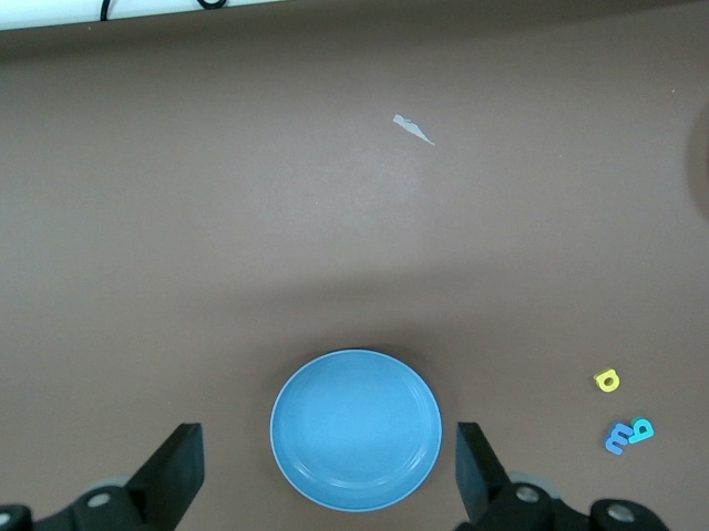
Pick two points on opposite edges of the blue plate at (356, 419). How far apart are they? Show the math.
Real size: about 19.9 cm
Edges: (270, 430), (441, 430)
Apparent size = 441 - 270 = 171 px
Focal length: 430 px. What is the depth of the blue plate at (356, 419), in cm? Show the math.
Depth = focal length * real size / apparent size = 430 * 19.9 / 171 = 50.0 cm
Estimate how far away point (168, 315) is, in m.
0.510
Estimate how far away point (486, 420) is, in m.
0.520
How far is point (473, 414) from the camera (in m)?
0.520
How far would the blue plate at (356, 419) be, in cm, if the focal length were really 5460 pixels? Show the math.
Depth = focal length * real size / apparent size = 5460 * 19.9 / 171 = 635.4 cm
